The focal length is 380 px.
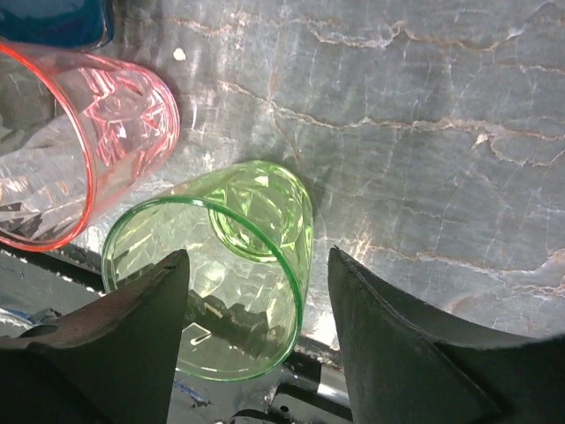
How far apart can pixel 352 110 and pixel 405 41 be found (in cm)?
3.8

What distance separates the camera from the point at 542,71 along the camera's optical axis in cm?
16.9

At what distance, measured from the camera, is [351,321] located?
0.359 feet

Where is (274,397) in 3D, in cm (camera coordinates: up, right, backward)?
(-13.3, -0.6, -27.3)

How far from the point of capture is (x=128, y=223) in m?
0.148

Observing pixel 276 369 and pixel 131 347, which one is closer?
pixel 131 347

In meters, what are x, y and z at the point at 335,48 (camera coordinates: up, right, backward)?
(0.078, 0.025, -0.184)

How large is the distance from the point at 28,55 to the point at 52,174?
0.086 m

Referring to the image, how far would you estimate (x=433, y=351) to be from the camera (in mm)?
59

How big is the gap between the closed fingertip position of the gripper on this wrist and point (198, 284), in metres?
0.062

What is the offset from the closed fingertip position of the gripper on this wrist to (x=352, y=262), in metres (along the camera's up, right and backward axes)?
(0.001, 0.033, 0.024)

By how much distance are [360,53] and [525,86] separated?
0.073 metres

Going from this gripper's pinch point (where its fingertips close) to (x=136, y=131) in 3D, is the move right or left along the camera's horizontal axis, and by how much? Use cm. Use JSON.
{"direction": "left", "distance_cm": 5.5}

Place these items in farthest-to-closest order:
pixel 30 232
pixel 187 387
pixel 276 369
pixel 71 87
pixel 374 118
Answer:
pixel 187 387, pixel 276 369, pixel 374 118, pixel 30 232, pixel 71 87

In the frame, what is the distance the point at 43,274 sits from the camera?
292 mm

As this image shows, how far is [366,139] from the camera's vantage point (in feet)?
0.644

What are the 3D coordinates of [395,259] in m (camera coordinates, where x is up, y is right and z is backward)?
(-0.027, 0.063, -0.218)

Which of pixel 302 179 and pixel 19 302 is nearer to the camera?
pixel 302 179

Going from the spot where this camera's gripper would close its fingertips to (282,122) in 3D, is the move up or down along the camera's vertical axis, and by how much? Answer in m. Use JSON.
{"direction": "up", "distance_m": 0.065}

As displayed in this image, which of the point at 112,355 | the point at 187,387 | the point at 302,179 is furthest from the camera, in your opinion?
the point at 187,387

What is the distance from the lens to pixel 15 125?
194 millimetres

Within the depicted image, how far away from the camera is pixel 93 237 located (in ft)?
0.879

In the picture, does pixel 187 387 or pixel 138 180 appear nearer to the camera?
pixel 138 180

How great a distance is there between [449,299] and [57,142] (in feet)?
0.805

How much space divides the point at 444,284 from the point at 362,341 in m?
0.138

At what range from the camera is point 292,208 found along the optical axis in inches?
6.90

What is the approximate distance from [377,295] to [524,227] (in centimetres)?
13.8
